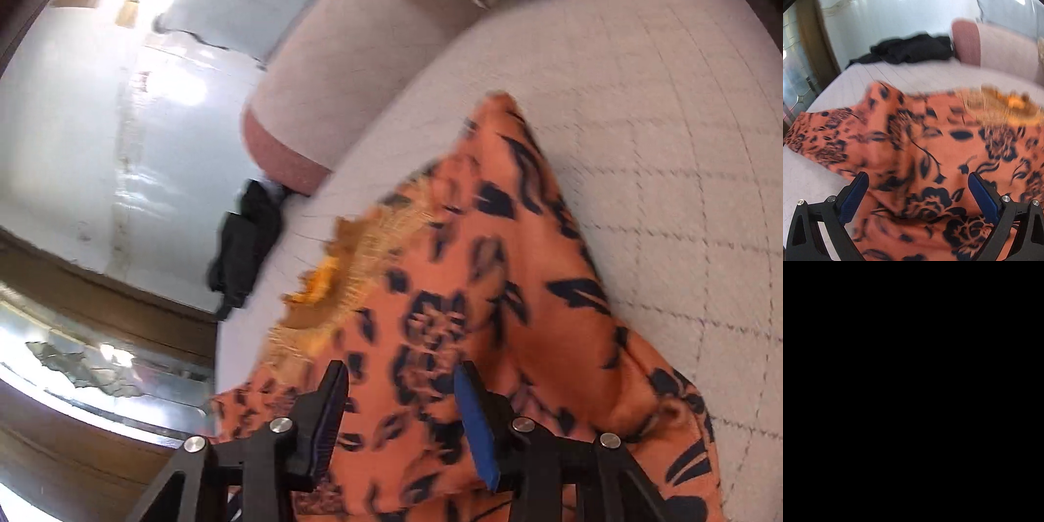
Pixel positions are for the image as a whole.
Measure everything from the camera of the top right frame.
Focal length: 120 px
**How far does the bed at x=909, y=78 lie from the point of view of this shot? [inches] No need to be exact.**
about 13 in

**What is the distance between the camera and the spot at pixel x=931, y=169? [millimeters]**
about 140 mm

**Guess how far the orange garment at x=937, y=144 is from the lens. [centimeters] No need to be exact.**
about 16 cm

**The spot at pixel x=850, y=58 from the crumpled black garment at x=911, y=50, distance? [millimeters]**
about 833 mm

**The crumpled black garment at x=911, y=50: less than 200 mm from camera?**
no

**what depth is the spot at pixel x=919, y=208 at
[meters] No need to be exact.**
about 0.11 m

